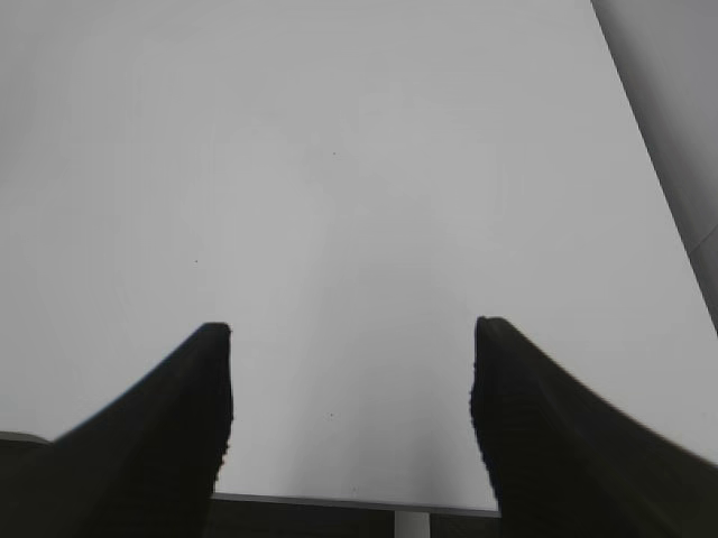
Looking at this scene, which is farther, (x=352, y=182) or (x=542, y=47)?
(x=542, y=47)

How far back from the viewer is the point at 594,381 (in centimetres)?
36.1

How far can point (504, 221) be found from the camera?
435 mm

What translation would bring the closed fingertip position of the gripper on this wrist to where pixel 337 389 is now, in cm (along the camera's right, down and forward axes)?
(-1.4, 6.3, 22.3)

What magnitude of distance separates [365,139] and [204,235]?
6.41 inches

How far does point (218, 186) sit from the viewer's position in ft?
1.419

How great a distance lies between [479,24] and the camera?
1.948 ft

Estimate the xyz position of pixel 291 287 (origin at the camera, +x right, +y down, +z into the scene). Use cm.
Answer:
(-4.9, 2.7, 38.4)

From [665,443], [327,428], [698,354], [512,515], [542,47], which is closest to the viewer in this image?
[665,443]

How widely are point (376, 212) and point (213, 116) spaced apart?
6.75 inches

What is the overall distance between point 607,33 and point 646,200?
27.5 centimetres

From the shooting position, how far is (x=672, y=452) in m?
0.072

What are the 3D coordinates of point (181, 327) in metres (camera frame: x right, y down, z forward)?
(-0.118, 0.052, 0.360)

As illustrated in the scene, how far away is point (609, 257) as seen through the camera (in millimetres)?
421

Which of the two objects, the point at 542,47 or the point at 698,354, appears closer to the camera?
the point at 698,354

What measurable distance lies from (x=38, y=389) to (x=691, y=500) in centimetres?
35.7

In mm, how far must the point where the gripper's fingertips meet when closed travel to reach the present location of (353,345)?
244

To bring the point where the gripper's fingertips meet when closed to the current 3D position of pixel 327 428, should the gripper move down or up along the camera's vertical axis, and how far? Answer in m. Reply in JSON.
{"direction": "down", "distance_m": 0.082}

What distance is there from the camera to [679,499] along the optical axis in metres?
0.061

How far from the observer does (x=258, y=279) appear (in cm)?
38.6

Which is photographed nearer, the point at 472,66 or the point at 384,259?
the point at 384,259

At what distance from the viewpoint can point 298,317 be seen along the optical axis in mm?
371

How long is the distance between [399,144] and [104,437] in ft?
1.386

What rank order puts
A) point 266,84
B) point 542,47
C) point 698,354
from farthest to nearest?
point 542,47
point 266,84
point 698,354

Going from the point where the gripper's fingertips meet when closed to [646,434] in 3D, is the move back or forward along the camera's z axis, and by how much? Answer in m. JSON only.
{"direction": "back", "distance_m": 0.044}

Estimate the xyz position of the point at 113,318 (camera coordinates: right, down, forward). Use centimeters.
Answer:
(-16.1, 4.6, 36.0)

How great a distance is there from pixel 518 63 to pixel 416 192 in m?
0.214
